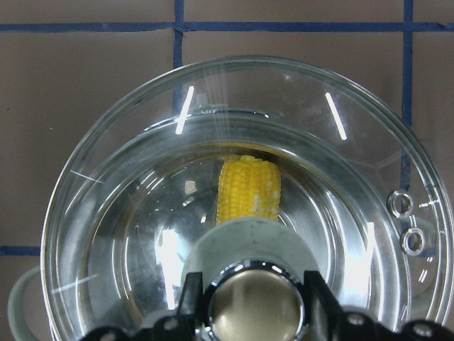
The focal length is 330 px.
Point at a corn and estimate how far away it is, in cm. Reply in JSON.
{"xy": [250, 180], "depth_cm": 25.5}
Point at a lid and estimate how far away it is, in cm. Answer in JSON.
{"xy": [133, 206], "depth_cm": 24.2}
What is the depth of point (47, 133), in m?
0.35
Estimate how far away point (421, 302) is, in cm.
20.5
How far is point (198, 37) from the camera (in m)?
0.35
